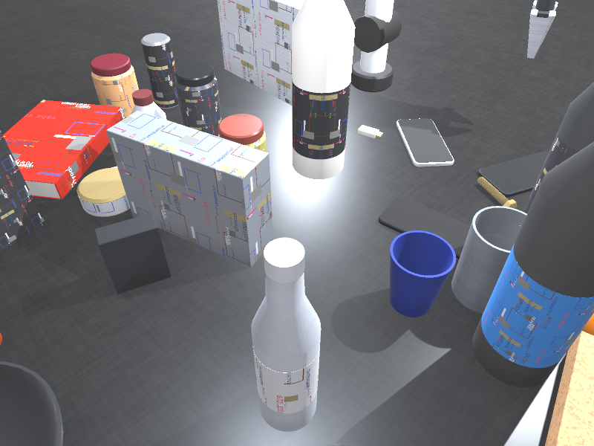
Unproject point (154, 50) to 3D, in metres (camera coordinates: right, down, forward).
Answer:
(-0.261, -0.314, 0.868)

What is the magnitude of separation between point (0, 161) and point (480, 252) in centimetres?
60.5

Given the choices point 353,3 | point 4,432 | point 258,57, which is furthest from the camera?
point 353,3

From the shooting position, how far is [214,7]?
1379mm

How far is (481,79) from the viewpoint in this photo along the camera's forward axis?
1.051 m

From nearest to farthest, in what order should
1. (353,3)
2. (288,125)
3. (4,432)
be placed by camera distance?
(4,432) → (288,125) → (353,3)

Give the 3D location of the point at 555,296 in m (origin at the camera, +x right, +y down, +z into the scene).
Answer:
(0.227, 0.065, 0.418)

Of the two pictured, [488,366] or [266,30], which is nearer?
[488,366]

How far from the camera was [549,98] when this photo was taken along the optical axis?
987 millimetres

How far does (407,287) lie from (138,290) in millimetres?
338

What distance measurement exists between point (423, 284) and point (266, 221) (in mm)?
223

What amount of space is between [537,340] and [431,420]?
0.133 metres

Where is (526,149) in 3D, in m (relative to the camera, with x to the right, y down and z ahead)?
(0.411, -0.132, 0.851)

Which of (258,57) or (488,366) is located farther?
(258,57)

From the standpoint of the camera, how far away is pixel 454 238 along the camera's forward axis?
2.208 feet

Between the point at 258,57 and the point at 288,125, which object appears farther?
the point at 258,57

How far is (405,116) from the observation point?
93.4cm

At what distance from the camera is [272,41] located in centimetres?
91.4

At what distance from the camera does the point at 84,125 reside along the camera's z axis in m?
0.847

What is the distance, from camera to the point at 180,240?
681 millimetres

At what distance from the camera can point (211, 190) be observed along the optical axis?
1.907 feet

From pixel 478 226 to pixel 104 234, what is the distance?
449 millimetres

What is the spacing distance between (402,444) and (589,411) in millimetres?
181
